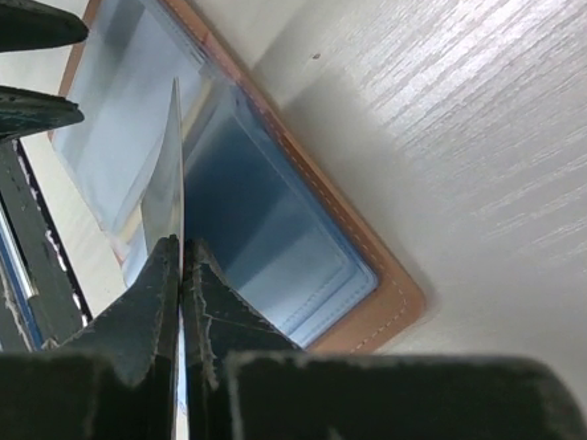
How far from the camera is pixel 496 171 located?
0.423 ft

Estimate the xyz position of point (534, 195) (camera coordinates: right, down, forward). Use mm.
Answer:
(47, -5, 125)

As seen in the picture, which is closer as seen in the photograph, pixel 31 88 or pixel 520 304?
pixel 520 304

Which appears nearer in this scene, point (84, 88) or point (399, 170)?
point (399, 170)

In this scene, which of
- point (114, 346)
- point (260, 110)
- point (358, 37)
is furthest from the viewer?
point (260, 110)

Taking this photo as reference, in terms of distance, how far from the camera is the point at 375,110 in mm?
144

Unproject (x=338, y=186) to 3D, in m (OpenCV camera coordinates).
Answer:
(0.011, -0.009, 0.155)

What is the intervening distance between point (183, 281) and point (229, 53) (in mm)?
88

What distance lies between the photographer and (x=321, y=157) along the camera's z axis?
0.515ft

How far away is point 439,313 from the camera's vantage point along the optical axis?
143 mm

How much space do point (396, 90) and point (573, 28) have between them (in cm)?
3.7

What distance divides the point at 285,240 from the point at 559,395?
0.122 meters

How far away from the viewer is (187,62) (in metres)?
0.172

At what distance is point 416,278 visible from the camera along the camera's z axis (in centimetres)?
14.5

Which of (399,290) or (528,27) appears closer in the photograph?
(528,27)

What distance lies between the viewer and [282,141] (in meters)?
0.161

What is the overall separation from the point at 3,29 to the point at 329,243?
128mm

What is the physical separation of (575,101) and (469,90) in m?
0.020

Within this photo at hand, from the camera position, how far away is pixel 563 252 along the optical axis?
0.124 meters

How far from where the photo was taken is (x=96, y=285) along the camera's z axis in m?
0.253

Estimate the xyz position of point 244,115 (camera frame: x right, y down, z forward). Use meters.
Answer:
(-0.014, -0.030, 0.164)

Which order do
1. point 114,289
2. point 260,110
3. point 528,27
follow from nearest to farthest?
1. point 528,27
2. point 260,110
3. point 114,289

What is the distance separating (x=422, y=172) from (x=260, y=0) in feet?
0.221
